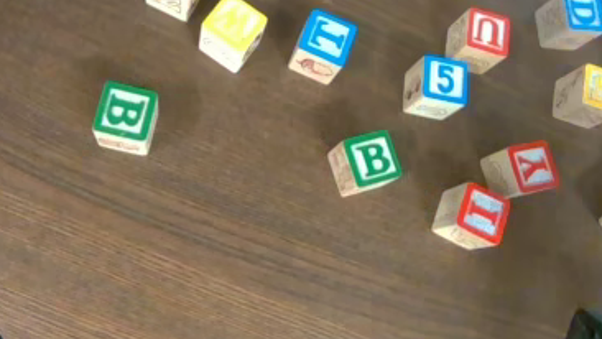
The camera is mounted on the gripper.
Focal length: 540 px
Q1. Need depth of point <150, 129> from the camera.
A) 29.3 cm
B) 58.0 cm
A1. A

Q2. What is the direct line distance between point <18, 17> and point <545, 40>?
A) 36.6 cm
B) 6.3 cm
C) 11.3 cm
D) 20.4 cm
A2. A

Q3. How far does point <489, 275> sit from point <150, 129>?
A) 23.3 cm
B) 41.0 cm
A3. A

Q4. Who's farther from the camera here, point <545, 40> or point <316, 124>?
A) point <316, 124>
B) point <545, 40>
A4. B

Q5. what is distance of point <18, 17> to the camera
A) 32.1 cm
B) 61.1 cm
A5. A

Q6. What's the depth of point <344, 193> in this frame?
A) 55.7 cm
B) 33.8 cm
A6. B

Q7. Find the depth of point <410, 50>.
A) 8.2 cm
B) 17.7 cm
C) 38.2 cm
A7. C

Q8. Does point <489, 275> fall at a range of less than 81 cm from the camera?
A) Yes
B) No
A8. A

